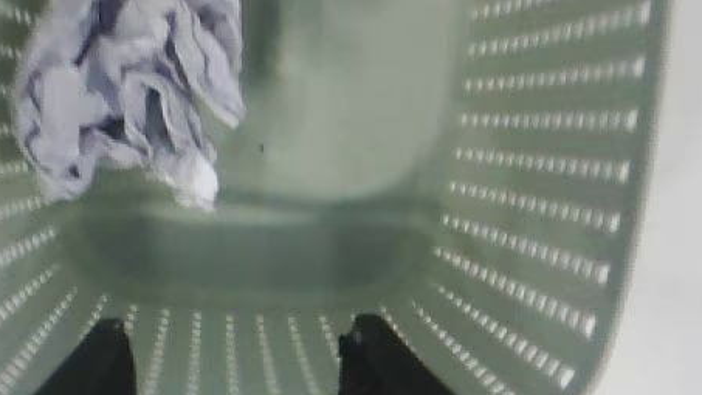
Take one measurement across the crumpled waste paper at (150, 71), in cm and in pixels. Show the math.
Physical span ≈ 6.1 cm
Endpoints: (19, 64), (239, 76)
Span in the image = √((239 - 19)² + (76 - 64)²) = 220 px
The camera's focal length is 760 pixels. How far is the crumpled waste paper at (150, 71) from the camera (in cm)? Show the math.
Depth = focal length × physical span / span in the image = 760 × 6.1 / 220 = 21.1 cm
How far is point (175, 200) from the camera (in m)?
0.251
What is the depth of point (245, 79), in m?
0.249
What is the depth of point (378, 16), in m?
0.248
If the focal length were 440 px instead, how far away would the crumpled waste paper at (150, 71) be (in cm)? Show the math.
Depth = focal length × physical span / span in the image = 440 × 6.1 / 220 = 12.2 cm
